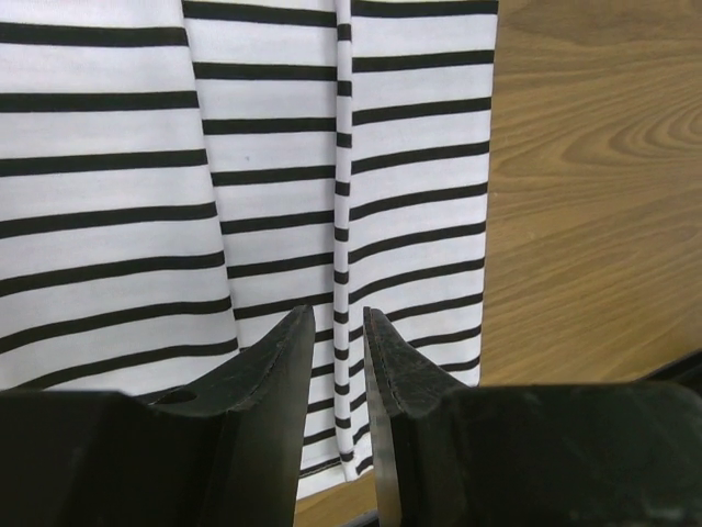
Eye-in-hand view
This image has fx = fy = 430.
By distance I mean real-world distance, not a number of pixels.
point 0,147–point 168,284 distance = 0.066 m
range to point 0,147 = 0.131 m
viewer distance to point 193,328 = 0.171 m
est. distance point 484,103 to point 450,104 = 0.018 m
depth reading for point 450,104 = 0.186 m
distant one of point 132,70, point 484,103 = point 484,103
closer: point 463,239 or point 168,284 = point 168,284
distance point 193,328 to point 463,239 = 0.130 m
